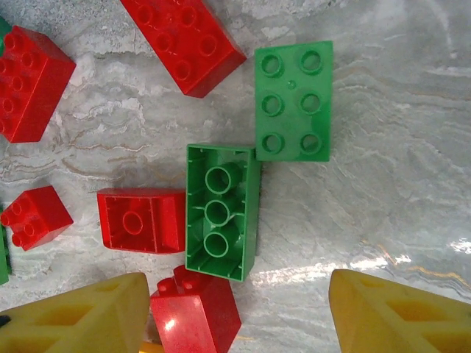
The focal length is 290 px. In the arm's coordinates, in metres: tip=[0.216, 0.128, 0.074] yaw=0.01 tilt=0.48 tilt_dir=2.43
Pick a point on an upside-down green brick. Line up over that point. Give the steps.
Upside-down green brick: pixel (221, 212)
Going straight down, the gripper lands at: (282, 229)
Offset right in the picture: about -0.027 m
Offset up in the picture: about 0.011 m
Picture right, in the arm's axes = (cos(yaw), sin(yaw)) = (cos(0.01), sin(0.01)) = (1.000, 0.010)
Picture up, in the arm's axes = (-sin(yaw), cos(yaw)) = (-0.010, 1.000)
Move = offset right * picture right + offset up * picture up = -0.027 * (1.000, 0.010) + 0.011 * (-0.010, 1.000) = (-0.027, 0.011) m
New position = tip + move = (0.216, 0.128) + (-0.027, 0.011) = (0.189, 0.139) m
Distance to move = sqrt((-0.027)^2 + 0.011^2) = 0.029 m
Already lined up (within 0.02 m)? 0.029 >= 0.02, so no
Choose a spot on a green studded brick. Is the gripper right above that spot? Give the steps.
Green studded brick: pixel (294, 99)
Going straight down, the gripper lands at: (282, 229)
Offset right in the picture: about 0.010 m
Offset up in the picture: about 0.063 m
Picture right, in the arm's axes = (cos(yaw), sin(yaw)) = (cos(0.01), sin(0.01)) = (1.000, 0.010)
Picture up, in the arm's axes = (-sin(yaw), cos(yaw)) = (-0.010, 1.000)
Move = offset right * picture right + offset up * picture up = 0.010 * (1.000, 0.010) + 0.063 * (-0.010, 1.000) = (0.009, 0.063) m
New position = tip + move = (0.216, 0.128) + (0.009, 0.063) = (0.225, 0.191) m
Distance to move = sqrt(0.009^2 + 0.063^2) = 0.064 m
Lined up (within 0.02 m)? 0.064 >= 0.02, so no
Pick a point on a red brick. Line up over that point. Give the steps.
Red brick: pixel (195, 316)
Going straight down, the gripper lands at: (282, 229)
Offset right in the picture: about -0.035 m
Offset up in the picture: about -0.037 m
Picture right, in the arm's axes = (cos(yaw), sin(yaw)) = (cos(0.01), sin(0.01)) = (1.000, 0.010)
Picture up, in the arm's axes = (-sin(yaw), cos(yaw)) = (-0.010, 1.000)
Move = offset right * picture right + offset up * picture up = -0.035 * (1.000, 0.010) + (-0.037) * (-0.010, 1.000) = (-0.035, -0.037) m
New position = tip + move = (0.216, 0.128) + (-0.035, -0.037) = (0.181, 0.091) m
Distance to move = sqrt((-0.035)^2 + (-0.037)^2) = 0.051 m
Already lined up (within 0.02 m)? 0.051 >= 0.02, so no
